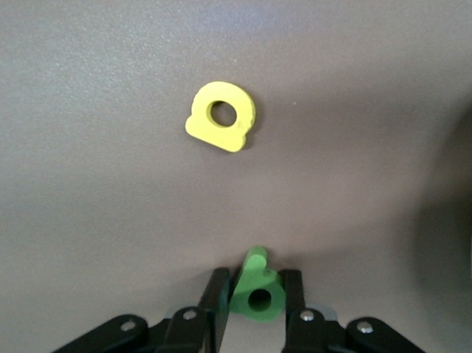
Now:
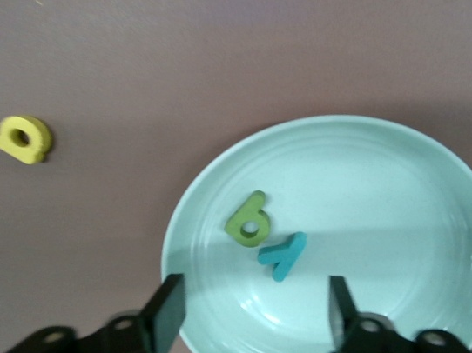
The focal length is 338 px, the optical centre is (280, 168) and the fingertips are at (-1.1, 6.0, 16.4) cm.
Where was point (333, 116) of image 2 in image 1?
out of view
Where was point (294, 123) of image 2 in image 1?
out of view
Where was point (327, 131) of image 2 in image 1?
out of view
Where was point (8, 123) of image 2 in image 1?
[207, 94]
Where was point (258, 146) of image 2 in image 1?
out of view
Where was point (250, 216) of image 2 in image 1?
out of view
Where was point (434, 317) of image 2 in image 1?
out of view
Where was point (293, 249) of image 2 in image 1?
out of view
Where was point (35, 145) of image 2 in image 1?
[245, 121]
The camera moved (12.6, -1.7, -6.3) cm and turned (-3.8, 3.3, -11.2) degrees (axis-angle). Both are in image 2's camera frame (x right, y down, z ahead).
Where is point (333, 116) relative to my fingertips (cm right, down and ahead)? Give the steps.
Match in image 1: out of view, so can't triangulate
Depth ≈ 16.8 cm
Right of the camera = (x - centre x) × depth / focal length = (333 - 280) × 16.8 / 338 = 2.6 cm
Down from the camera = (y - centre y) × depth / focal length = (116 - 168) × 16.8 / 338 = -2.6 cm
Offset = (right, down, depth) - fingertips = (2.6, -2.6, 16.8) - (-1.1, 6.0, 16.4) = (3.7, -8.6, 0.4) cm
Between the fingers? no
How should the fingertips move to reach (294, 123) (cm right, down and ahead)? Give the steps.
Match in image 1: out of view, so can't triangulate
Depth ≈ 16.9 cm
Right of the camera = (x - centre x) × depth / focal length = (294 - 280) × 16.9 / 338 = 0.7 cm
Down from the camera = (y - centre y) × depth / focal length = (123 - 168) × 16.9 / 338 = -2.2 cm
Offset = (right, down, depth) - fingertips = (0.7, -2.2, 16.9) - (-1.1, 6.0, 16.4) = (1.8, -8.2, 0.5) cm
Between the fingers? no
